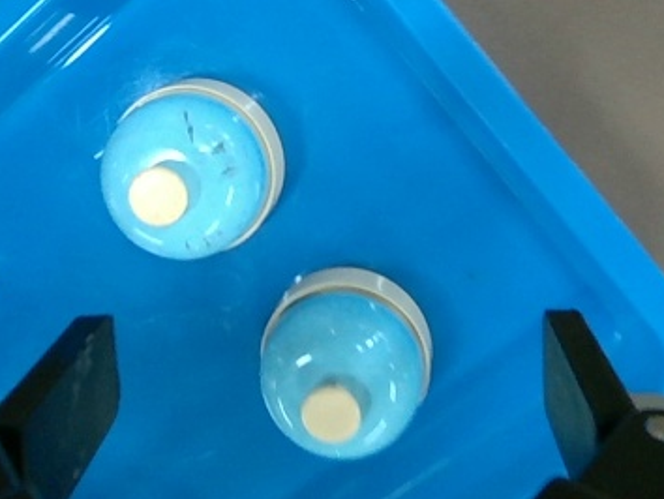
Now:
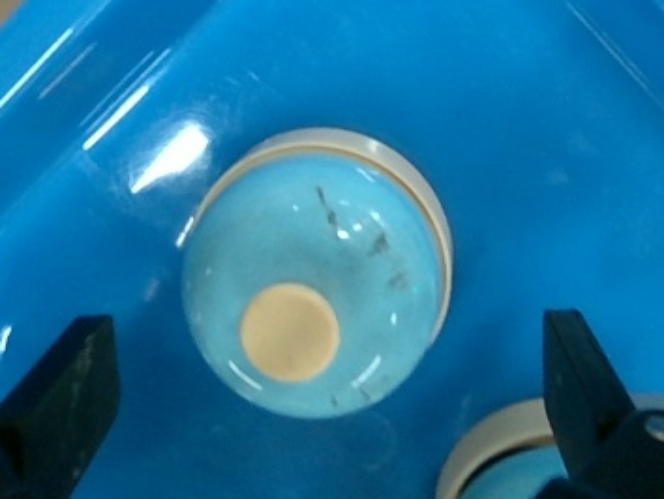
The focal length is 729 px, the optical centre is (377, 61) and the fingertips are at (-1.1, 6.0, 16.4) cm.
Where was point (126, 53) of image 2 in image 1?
[78, 17]
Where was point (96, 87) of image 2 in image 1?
[60, 37]
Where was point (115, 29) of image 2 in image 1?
[72, 2]
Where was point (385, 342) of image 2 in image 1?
[222, 209]
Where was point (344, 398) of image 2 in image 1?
[193, 244]
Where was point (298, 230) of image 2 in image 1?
[168, 138]
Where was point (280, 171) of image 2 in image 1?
[163, 102]
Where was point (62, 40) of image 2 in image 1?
[36, 7]
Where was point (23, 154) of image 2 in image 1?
[8, 79]
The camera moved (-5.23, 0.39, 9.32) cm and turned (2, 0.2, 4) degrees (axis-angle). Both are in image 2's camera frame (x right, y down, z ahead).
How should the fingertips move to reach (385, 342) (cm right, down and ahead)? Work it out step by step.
Same point in image 1: (222, 209)
Lens distortion: small
With the camera's turn undone = (222, 209) rotated by (-2, -0.2, -4) degrees = (230, 246)
Shift in x = 230 - 385 = -155 px
Pixels from centre = 230 - 377 = -147 px
Depth = (focal length · move right - pixels from centre · move ahead) / shift = (729 · (-5.23) - (-147) · 9.32) / (-155) = (-3812.67 - (-1370.04)) / (-155) = -2442.63 / (-155) = 15.8 cm
Right of the camera = (x - centre x) · depth / focal length = (385 - 377) · 15.8 / 729 = 0.2 cm
Down from the camera = (y - centre y) · depth / focal length = (342 - 61) · 15.8 / 729 = 6.1 cm
From the fingertips = (right, down, depth) - fingertips = (0.2, 6.1, 15.8) - (-1.1, 6.0, 16.4) = (1.3, 0.1, -0.6) cm
Between the fingers? yes
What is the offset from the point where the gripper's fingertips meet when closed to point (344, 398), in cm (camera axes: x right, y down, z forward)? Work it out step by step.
Same point in image 1: (193, 244)
Lens distortion: small
With the camera's turn undone = (193, 244) rotated by (-2, -0.2, -4) degrees = (203, 284)
Shift in x = 203 - 344 = -141 px
Pixels from centre = 203 - 377 = -174 px
Depth = (focal length · move right - pixels from centre · move ahead) / shift = (729 · (-5.23) - (-174) · 9.32) / (-141) = (-3812.67 - (-1621.68)) / (-141) = -2190.99 / (-141) = 15.5 cm
Right of the camera = (x - centre x) · depth / focal length = (344 - 377) · 15.5 / 729 = -0.7 cm
Down from the camera = (y - centre y) · depth / focal length = (398 - 61) · 15.5 / 729 = 7.2 cm
From the fingertips = (right, down, depth) - fingertips = (-0.7, 7.2, 15.5) - (-1.1, 6.0, 16.4) = (0.4, 1.2, -0.9) cm
Between the fingers? maybe
